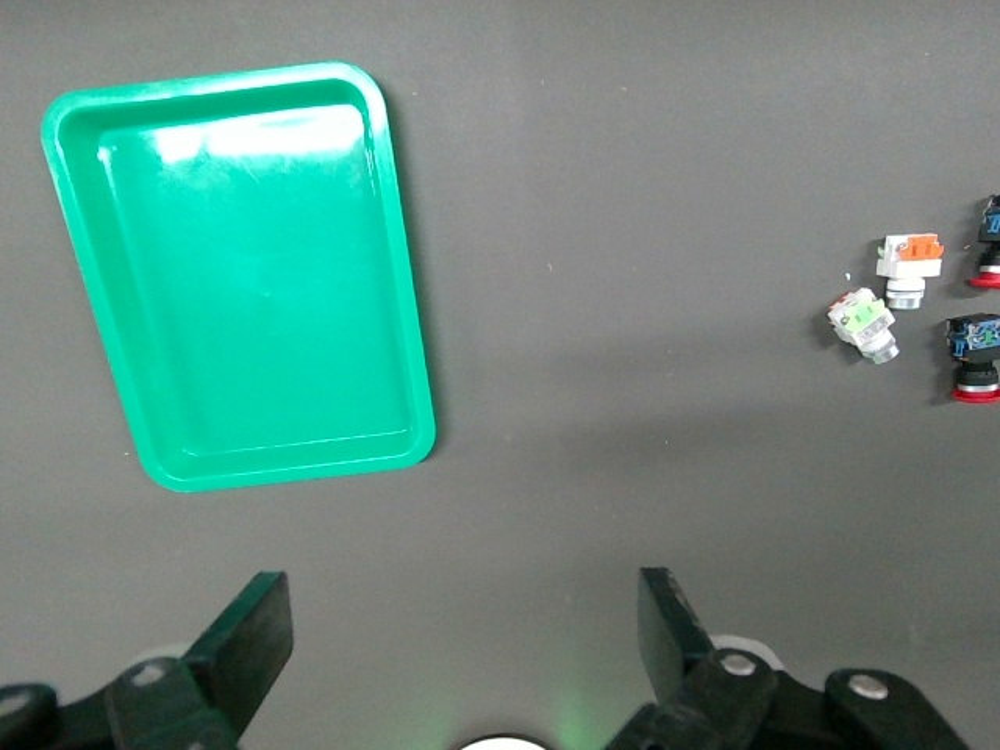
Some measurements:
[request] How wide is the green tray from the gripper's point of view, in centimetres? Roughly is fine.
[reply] 27cm.
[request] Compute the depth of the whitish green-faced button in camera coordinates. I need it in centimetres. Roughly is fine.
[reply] 51cm.
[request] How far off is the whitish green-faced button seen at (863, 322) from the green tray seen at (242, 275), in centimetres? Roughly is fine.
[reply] 53cm.
